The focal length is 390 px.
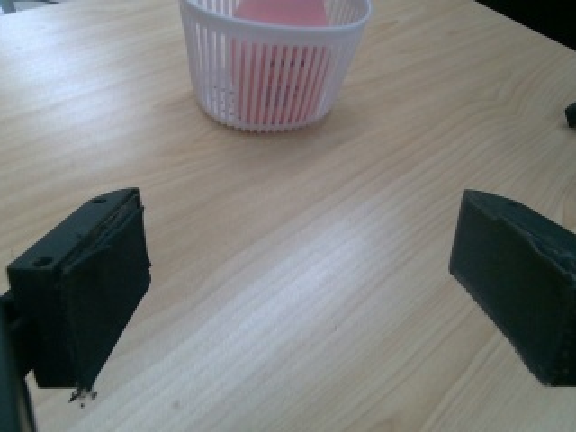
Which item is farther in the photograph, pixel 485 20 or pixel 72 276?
pixel 485 20

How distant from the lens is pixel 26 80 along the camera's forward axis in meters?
0.333

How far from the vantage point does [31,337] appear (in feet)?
0.217

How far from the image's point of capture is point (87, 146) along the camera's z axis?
29.5cm

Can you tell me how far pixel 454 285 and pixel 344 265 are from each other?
75 millimetres

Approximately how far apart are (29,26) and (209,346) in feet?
1.252

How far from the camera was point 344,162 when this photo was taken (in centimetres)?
32.0

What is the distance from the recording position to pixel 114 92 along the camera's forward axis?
336 mm

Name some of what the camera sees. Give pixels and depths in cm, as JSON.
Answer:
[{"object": "basket", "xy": [272, 54], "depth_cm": 26.4}]

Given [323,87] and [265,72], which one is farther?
[323,87]

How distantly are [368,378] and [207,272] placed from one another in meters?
0.113

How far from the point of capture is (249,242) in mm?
262

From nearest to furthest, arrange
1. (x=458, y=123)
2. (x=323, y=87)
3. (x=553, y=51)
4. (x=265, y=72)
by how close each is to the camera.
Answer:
1. (x=265, y=72)
2. (x=323, y=87)
3. (x=458, y=123)
4. (x=553, y=51)

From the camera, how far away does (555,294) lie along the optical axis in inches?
2.79

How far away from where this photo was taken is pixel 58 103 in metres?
0.319

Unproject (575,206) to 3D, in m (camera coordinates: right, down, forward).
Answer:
(0.235, -0.008, 0.325)

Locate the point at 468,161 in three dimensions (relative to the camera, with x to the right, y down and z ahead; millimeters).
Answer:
(156, -47, 340)

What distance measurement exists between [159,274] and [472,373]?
195mm
